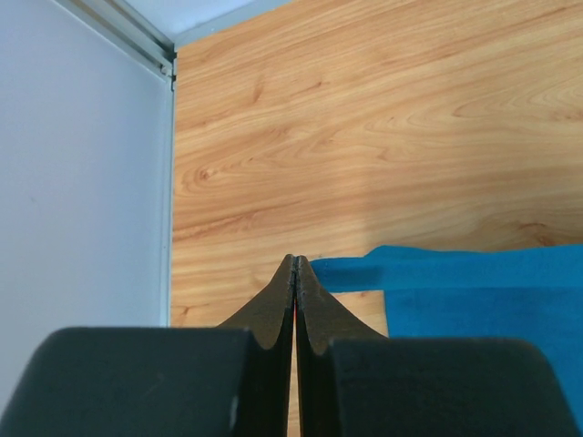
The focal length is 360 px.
Report the depth value at point <126, 144>.

about 0.366 m

Which has the larger distance to the camera, point <276, 93> or point <382, 200>?

point <276, 93>

Estimate depth: point <397, 239>.

about 0.247 m

Of point <335, 218> and point <76, 125>, which sits deeper in the scene?

point <76, 125>

Distance of point <91, 164> from the lens?

about 0.327 m

Could you tell me how far apart point <91, 164> and point <276, 93> really are?

about 0.183 m

